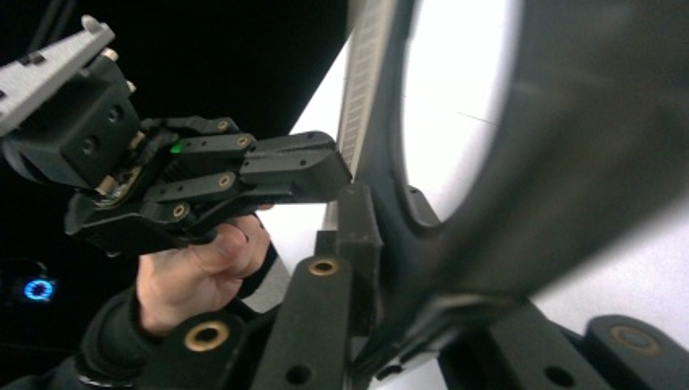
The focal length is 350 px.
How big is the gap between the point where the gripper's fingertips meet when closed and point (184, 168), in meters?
0.109

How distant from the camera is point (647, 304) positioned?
0.461 feet

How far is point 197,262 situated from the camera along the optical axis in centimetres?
17.5

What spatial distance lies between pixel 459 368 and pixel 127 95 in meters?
0.182

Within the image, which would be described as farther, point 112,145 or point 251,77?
point 251,77

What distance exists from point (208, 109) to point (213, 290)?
74.6 centimetres

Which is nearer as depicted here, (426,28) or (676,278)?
(676,278)

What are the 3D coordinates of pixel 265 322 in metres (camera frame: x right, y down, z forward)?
(-0.014, 0.022, 0.061)

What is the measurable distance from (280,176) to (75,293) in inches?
39.22

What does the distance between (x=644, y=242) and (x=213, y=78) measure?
2.885 feet

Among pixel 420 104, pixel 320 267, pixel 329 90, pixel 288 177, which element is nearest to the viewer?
pixel 320 267

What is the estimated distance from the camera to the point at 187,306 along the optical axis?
20.2 centimetres

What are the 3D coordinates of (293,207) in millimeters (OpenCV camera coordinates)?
(-56, 14, 391)

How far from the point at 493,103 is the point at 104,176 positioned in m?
0.231

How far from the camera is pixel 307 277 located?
0.064 metres

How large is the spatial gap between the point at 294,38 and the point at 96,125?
0.828 meters

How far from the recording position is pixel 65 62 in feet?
0.478

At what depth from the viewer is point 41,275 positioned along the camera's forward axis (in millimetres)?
821

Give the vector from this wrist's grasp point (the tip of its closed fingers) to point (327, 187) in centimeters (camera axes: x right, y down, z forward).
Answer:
(-1.5, -0.9, 2.5)

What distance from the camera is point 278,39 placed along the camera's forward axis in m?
0.881

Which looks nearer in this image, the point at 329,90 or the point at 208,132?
the point at 208,132

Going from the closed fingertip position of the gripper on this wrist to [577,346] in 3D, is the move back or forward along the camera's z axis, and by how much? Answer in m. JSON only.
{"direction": "back", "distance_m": 0.054}

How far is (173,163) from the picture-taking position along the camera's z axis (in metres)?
0.173

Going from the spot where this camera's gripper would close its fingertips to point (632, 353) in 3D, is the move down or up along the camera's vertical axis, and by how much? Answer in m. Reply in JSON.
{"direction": "down", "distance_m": 0.017}

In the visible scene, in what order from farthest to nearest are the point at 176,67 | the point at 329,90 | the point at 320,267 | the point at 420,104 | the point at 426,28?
the point at 176,67
the point at 329,90
the point at 426,28
the point at 420,104
the point at 320,267

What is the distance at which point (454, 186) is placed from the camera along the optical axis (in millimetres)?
237

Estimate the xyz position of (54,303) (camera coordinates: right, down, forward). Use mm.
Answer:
(-684, 257, 829)
